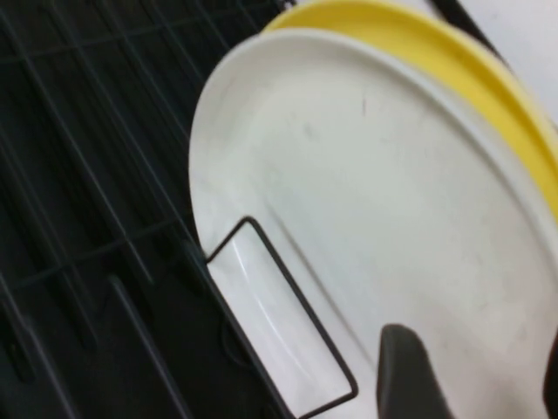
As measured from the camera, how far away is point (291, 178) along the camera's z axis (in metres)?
0.220

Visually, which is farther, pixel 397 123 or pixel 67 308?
pixel 67 308

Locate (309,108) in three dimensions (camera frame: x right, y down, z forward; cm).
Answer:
(1.4, -3.9, 19.4)

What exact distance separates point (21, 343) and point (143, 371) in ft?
0.204

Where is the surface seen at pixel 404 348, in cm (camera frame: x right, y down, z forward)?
(2.5, 2.5, 10.0)

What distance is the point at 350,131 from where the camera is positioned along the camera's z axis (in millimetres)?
183

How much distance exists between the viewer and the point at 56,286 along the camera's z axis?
284mm

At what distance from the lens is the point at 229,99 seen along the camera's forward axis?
0.212 metres

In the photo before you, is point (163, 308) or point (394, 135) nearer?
point (394, 135)

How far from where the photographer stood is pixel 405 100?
0.521 ft

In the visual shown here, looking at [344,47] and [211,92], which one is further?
[211,92]

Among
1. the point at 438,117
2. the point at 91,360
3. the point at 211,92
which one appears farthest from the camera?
the point at 91,360

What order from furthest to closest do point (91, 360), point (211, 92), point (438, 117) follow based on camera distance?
point (91, 360) > point (211, 92) > point (438, 117)

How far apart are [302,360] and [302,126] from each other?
11.9 centimetres

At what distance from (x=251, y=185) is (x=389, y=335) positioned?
145mm

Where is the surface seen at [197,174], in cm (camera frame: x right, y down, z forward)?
(-3.6, -2.0, 25.2)

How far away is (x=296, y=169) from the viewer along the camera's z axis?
215mm

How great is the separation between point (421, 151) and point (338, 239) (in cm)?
6.0

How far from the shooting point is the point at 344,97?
178 mm

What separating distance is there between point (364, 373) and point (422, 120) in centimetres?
11.8

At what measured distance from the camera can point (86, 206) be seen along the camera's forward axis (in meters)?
0.309

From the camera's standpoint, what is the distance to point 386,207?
0.604 ft
